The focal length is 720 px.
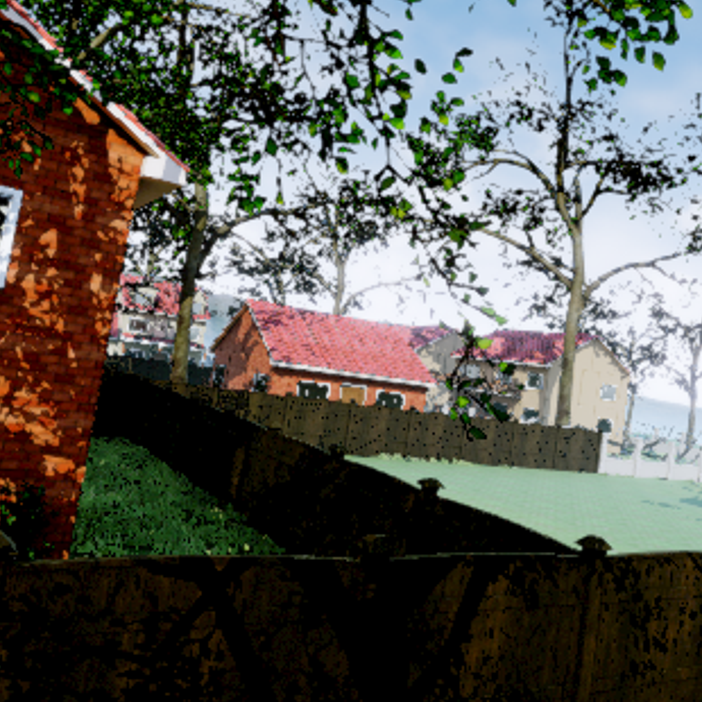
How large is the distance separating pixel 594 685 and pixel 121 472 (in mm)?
16397

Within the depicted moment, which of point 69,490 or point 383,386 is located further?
point 383,386

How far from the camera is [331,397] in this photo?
40.8 metres

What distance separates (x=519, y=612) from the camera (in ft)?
26.4

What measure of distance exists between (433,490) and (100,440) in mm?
18900

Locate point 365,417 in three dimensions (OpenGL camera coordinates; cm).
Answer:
(77, -298, -3413)

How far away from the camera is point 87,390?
11.0 m

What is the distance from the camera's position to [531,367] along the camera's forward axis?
204ft

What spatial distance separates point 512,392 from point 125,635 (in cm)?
5866

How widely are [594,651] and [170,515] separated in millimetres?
10398

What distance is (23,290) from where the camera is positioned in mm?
10474

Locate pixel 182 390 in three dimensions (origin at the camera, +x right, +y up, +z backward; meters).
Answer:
(-6.74, -1.47, -29.96)

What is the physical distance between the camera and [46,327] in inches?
419

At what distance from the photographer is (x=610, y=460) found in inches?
1661

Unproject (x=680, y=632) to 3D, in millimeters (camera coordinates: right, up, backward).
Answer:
(4259, -3590, -9399)

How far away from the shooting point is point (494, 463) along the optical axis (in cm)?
3800

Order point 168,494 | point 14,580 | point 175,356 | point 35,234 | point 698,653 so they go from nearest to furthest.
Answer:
point 14,580, point 698,653, point 35,234, point 168,494, point 175,356

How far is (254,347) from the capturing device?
4189 centimetres

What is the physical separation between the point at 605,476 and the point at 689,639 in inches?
1297

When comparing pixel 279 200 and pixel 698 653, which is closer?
pixel 279 200

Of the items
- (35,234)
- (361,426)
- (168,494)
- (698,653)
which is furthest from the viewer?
(361,426)

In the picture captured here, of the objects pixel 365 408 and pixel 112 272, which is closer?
pixel 112 272

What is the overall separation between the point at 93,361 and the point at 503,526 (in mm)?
6361
